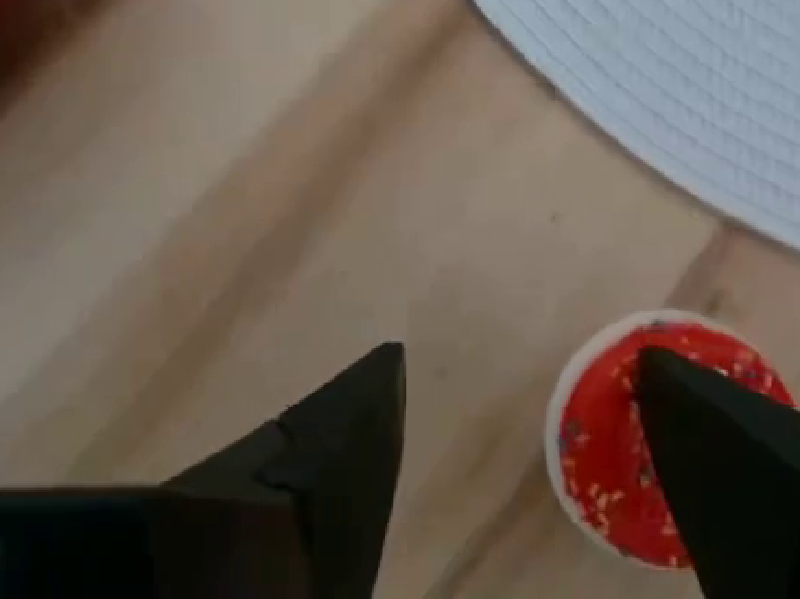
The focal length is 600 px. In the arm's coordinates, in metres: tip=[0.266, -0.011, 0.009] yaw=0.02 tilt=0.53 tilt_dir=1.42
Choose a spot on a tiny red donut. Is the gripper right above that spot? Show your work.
Tiny red donut: at (607, 456)
Where the gripper would land: (509, 378)
Offset right in the image ≈ 0.015 m
Offset up in the image ≈ -0.014 m
Image right, in the arm's axes = (cos(yaw), sin(yaw)) = (cos(0.02), sin(0.02)) = (1.000, 0.020)
Image up, in the arm's axes = (-sin(yaw), cos(yaw)) = (-0.020, 1.000)
Move = offset right * image right + offset up * image up = 0.015 * (1.000, 0.020) + (-0.014) * (-0.020, 1.000) = (0.015, -0.014) m
Goal = tip + move = (0.266, -0.011) + (0.015, -0.014) = (0.281, -0.025) m
Length of the move = sqrt(0.015^2 + (-0.014)^2) = 0.021 m
Lined up (within 0.02 m)? 0.021 >= 0.02, so no
